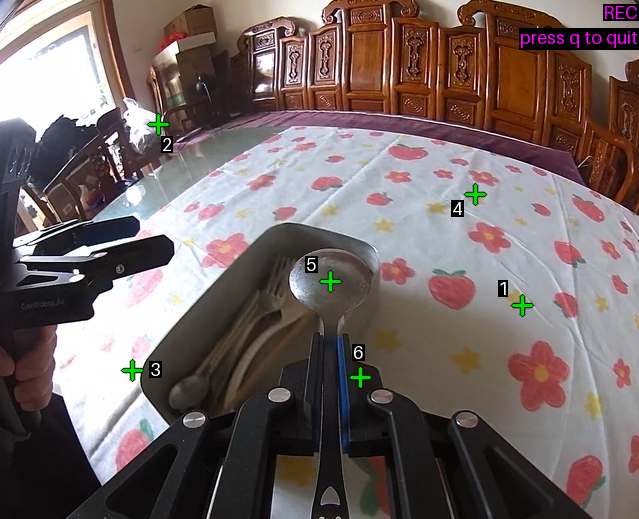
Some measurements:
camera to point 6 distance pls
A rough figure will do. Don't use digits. nine centimetres
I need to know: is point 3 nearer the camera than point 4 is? yep
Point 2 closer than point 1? nope
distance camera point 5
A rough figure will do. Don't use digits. fourteen centimetres
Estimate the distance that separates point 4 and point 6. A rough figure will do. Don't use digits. thirty-eight centimetres
